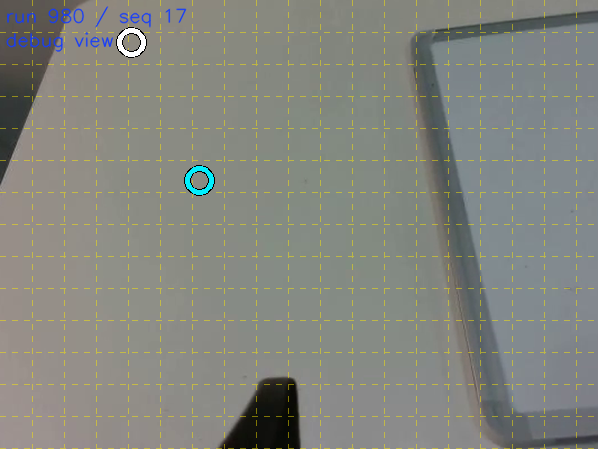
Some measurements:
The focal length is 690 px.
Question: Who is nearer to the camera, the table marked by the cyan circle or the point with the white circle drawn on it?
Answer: The table marked by the cyan circle

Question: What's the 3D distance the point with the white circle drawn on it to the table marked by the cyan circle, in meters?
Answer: Around 0.221 m

